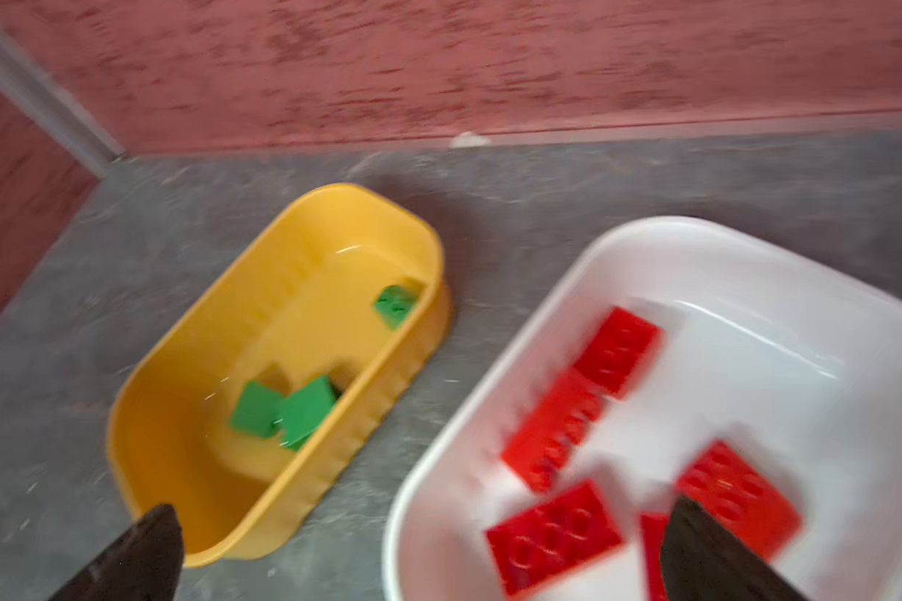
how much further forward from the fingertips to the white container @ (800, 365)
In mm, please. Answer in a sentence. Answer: Only counting the approach direction, the white container @ (800, 365) is forward of the fingertip plane by 145 millimetres.
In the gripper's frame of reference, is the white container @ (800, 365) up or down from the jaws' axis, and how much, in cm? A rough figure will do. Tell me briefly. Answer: You'd move 8 centimetres down.
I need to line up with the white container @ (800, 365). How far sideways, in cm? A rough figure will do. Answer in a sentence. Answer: The lateral shift required before the jaws line up with the white container @ (800, 365) is 21 centimetres right.
